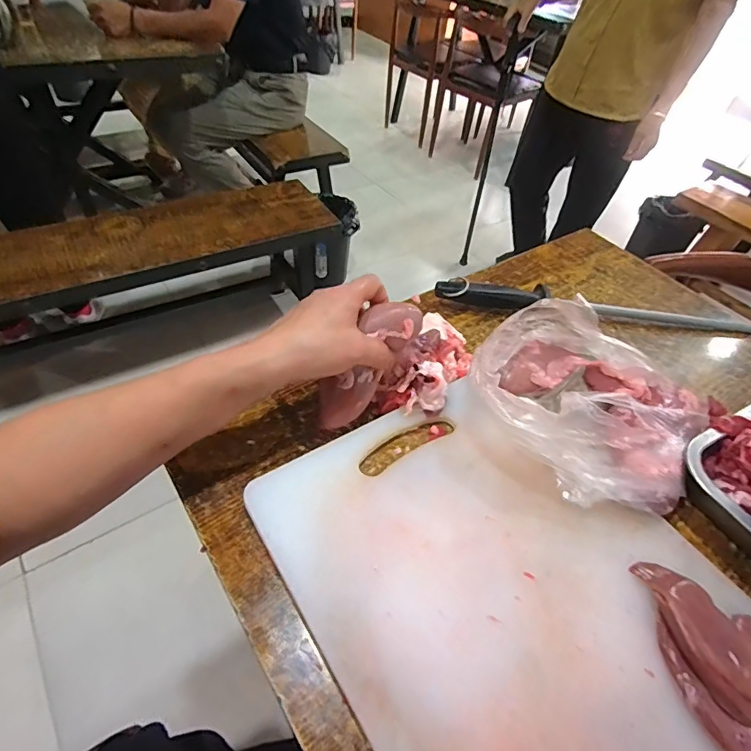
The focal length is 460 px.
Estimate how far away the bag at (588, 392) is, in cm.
43.0
